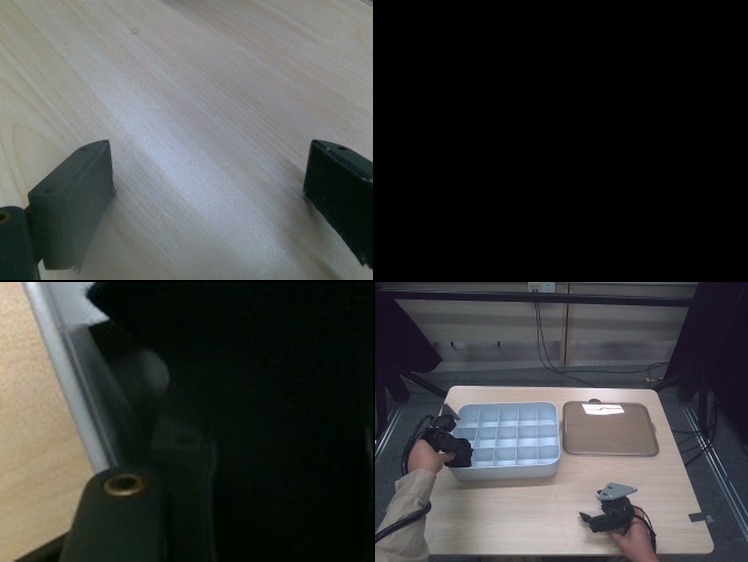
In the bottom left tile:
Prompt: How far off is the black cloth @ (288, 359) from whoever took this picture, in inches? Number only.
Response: 2.8

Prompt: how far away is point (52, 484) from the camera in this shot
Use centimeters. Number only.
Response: 16.5

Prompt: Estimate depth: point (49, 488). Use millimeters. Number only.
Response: 166

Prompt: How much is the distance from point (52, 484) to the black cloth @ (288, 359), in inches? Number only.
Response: 4.5

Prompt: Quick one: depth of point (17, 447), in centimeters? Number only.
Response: 16.2

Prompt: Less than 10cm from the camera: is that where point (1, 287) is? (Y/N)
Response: N

